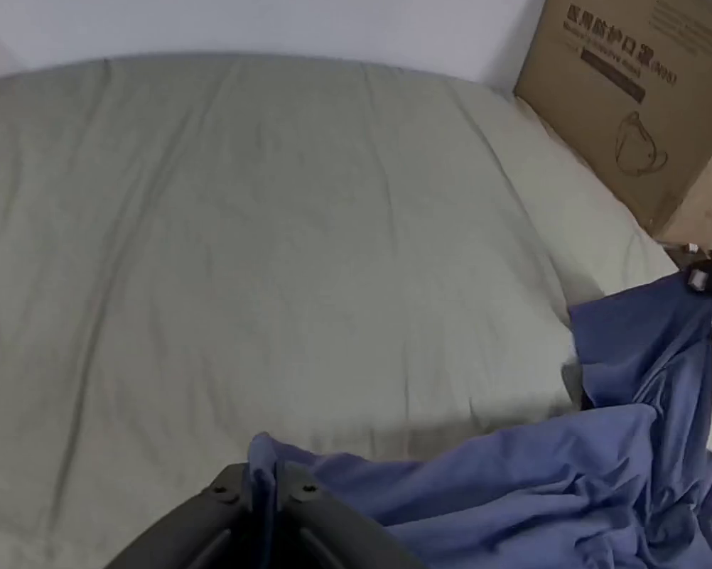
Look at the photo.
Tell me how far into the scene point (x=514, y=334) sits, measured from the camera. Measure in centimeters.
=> 40.7 centimeters.
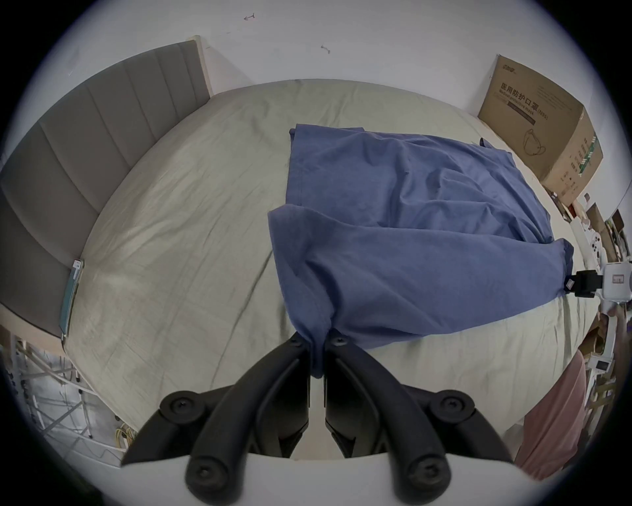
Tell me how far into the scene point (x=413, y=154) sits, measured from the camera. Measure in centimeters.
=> 25.3 centimeters.
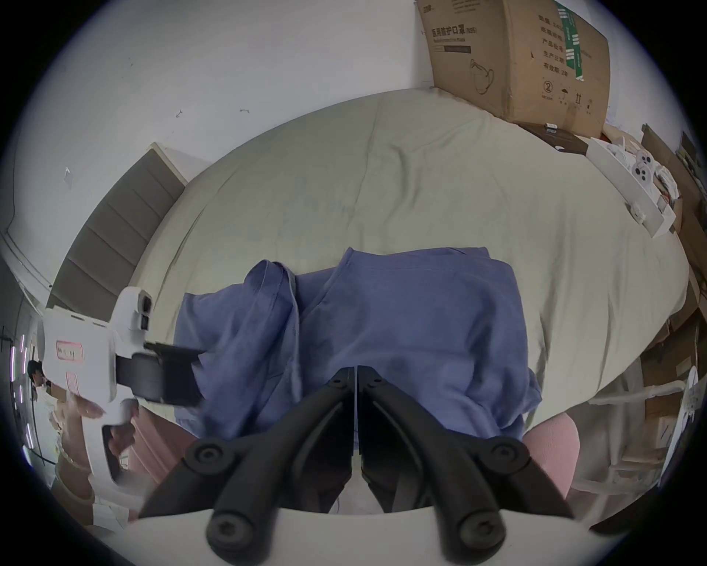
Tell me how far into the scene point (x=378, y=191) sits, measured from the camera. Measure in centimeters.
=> 29.2 centimeters.
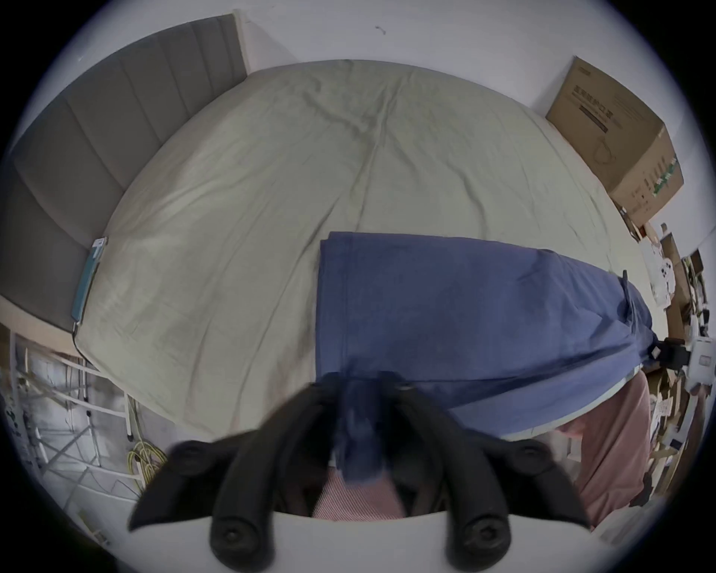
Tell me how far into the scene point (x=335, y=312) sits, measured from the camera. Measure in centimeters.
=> 16.1 centimeters.
